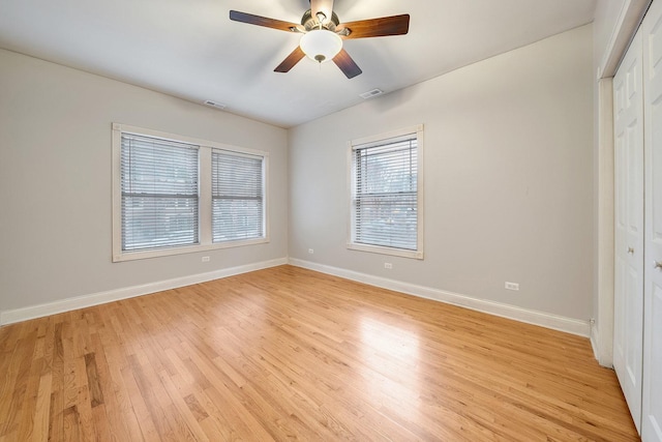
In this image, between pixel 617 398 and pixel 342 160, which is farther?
pixel 342 160

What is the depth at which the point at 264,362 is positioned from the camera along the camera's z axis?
6.46ft

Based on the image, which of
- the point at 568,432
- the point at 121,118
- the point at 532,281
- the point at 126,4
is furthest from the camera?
the point at 121,118

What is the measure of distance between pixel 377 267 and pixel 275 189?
8.84ft

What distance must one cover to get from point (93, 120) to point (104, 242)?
1571mm

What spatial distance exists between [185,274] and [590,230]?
16.7 feet

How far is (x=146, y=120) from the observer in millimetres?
3537

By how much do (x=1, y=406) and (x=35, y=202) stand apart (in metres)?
2.27

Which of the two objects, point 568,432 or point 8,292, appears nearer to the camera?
point 568,432

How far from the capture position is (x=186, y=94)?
3676mm

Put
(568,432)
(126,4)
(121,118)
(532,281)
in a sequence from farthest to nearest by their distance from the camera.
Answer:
(121,118)
(532,281)
(126,4)
(568,432)

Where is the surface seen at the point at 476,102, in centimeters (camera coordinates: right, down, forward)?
(172, -140, 290)

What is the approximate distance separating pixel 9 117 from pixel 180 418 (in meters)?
3.64

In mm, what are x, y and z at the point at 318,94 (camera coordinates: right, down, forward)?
(-194, -1898, 3691)

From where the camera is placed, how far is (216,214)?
14.5 feet

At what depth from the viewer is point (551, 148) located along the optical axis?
8.02 feet

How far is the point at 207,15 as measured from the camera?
2180mm

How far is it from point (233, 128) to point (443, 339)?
4.53 meters

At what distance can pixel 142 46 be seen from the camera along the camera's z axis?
2580mm

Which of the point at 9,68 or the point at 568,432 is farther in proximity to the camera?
the point at 9,68

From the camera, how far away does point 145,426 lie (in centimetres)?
138

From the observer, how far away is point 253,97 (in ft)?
12.4

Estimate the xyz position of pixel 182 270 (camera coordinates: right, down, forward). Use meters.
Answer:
(-2.38, 0.80, 3.94)
